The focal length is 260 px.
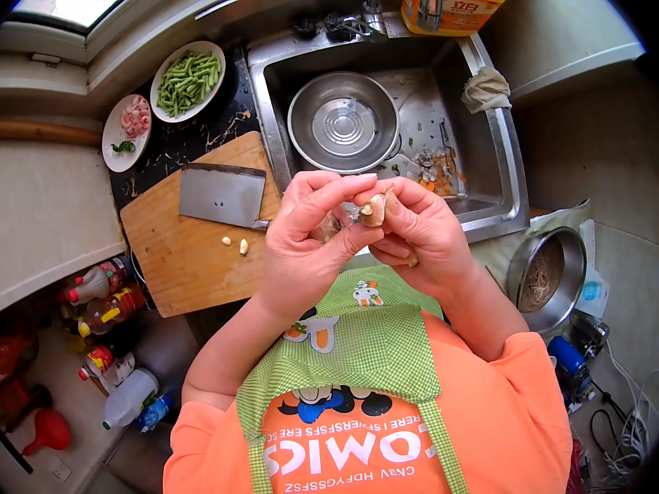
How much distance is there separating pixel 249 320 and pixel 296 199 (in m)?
0.118

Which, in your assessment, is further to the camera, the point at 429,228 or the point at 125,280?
the point at 125,280

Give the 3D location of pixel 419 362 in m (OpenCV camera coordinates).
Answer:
(0.087, 0.108, 0.212)

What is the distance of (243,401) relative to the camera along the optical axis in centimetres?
20.9

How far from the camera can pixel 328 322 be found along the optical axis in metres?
0.277

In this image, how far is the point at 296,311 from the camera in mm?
198

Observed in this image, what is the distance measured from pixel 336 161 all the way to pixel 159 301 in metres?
0.588

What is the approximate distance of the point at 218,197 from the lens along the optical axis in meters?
0.456

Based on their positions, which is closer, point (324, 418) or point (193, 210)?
point (324, 418)

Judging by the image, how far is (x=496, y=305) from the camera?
0.223 m

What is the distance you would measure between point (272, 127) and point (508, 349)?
0.533 meters

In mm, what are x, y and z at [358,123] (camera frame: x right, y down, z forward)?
(83, -343, 646)

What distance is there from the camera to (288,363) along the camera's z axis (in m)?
0.197

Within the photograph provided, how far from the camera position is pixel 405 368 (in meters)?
0.207

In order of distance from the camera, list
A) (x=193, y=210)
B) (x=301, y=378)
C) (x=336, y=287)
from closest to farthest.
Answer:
(x=301, y=378)
(x=336, y=287)
(x=193, y=210)

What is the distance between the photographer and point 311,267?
181mm

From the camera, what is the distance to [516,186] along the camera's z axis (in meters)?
0.460

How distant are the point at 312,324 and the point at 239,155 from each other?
1.119ft

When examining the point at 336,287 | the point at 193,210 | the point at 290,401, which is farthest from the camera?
the point at 193,210

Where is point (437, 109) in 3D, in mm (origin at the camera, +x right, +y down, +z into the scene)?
(319, -402, 618)

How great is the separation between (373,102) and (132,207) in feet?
2.187

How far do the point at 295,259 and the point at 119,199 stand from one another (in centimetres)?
63.1
